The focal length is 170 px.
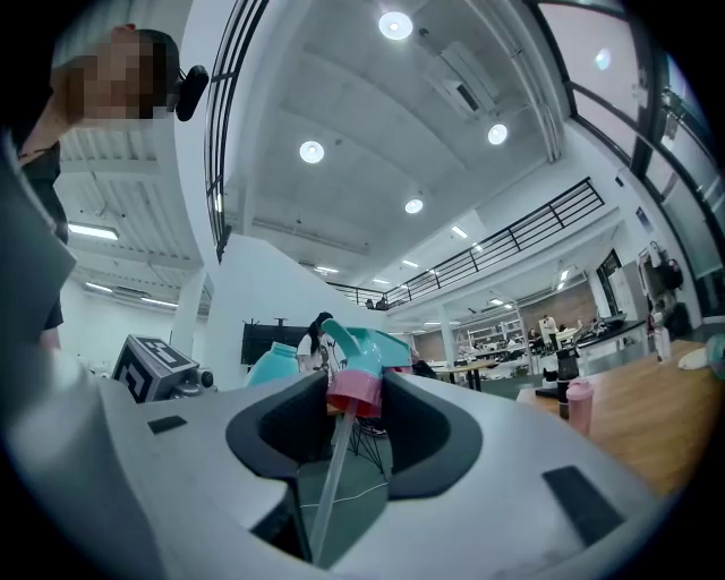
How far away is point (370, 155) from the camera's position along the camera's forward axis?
3582mm

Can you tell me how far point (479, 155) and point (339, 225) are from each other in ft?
15.20

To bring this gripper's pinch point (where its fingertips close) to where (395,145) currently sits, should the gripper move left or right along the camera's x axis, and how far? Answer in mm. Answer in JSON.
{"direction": "right", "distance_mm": 890}

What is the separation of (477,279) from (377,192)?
3479mm

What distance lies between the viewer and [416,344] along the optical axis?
290.30 inches

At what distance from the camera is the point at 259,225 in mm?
4988

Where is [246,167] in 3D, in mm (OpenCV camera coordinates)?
(-2592, -2782, 3040)

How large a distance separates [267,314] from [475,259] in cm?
487.1

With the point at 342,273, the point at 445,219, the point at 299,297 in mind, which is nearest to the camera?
the point at 299,297

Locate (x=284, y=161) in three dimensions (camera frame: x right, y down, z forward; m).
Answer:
(-1.810, -3.090, 3.441)

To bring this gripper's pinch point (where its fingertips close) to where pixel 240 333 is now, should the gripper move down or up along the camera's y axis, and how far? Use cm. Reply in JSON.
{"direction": "down", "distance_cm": 69.2}

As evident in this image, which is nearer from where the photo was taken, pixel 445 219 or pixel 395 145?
pixel 395 145

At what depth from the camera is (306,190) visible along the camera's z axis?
4259mm

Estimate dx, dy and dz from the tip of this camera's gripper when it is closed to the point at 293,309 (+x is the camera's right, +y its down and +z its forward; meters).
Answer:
(-1.223, 0.362, 3.005)

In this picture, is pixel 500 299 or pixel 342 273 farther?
pixel 342 273

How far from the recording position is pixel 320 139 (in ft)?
10.30

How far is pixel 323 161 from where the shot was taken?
11.838ft

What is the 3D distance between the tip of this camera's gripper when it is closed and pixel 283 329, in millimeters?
2856

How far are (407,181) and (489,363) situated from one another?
4.62 metres

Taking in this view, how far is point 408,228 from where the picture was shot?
222.23 inches

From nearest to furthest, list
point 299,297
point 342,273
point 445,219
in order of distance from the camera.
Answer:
1. point 299,297
2. point 445,219
3. point 342,273

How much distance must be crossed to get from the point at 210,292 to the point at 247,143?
3195 mm

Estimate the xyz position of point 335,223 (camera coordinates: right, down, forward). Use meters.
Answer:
(-0.759, -2.095, 5.377)

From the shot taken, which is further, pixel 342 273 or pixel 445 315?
pixel 342 273

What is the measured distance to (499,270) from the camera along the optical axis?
309.1cm

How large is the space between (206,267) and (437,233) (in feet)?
20.60

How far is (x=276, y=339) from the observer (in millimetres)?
2508
